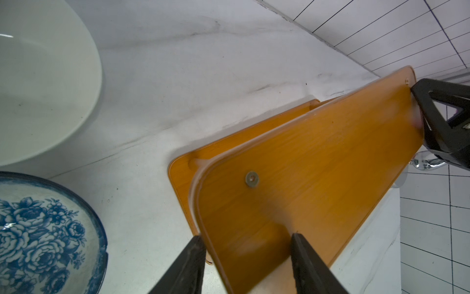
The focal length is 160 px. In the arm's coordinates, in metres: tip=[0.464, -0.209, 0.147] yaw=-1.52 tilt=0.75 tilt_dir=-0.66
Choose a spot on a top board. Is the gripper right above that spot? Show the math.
Top board: pixel (317, 165)
Where the gripper would land: (243, 240)
Offset right in the picture ≈ 0.047 m
Offset up in the picture ≈ 0.041 m
Picture right, in the arm's axes = (cos(yaw), sin(yaw)) = (cos(-1.52), sin(-1.52)) = (0.051, -0.999)
Picture up, in the arm's axes = (-sin(yaw), cos(yaw)) = (0.999, 0.051)
Move = offset right × picture right + offset up × picture up = 0.047 × (0.051, -0.999) + 0.041 × (0.999, 0.051) = (0.043, -0.045) m
New position = tip + move = (0.464, -0.209) + (0.043, -0.045) = (0.507, -0.254) m
Distance to move = √(0.043² + (-0.045)²) = 0.062 m
Lined up (within 0.02 m)? 0.062 ≥ 0.02, so no
